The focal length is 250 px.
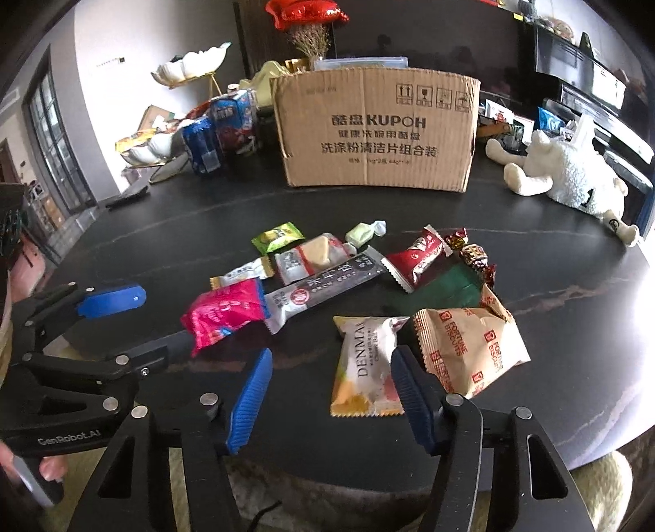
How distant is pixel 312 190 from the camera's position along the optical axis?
31.3 centimetres

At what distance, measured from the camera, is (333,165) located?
0.28 m

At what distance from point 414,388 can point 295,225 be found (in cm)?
22.0

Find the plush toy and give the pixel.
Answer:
(565, 172)

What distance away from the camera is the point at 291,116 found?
23.5 centimetres

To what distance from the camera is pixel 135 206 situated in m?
0.39

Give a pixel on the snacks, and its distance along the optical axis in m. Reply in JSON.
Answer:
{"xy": [327, 278], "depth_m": 0.194}

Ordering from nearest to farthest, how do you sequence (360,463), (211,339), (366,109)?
1. (360,463)
2. (211,339)
3. (366,109)

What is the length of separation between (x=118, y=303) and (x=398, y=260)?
0.22 meters

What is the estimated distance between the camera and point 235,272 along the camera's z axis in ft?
0.71

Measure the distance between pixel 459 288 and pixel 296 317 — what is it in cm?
13.0

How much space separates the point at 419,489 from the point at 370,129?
318 mm

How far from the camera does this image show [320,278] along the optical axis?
19.4 cm

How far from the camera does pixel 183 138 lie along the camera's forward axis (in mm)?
340

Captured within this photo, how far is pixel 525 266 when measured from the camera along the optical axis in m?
0.20

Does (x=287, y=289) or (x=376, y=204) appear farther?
(x=376, y=204)

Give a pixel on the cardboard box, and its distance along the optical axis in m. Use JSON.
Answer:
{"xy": [374, 127], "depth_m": 0.235}

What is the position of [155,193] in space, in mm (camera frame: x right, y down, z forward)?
(-367, -184, 410)

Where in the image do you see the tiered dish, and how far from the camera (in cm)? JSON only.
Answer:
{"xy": [163, 143], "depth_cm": 35.5}

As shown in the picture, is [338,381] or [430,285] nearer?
[338,381]

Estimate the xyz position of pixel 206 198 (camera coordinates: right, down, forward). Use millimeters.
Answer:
(-193, -130, 342)
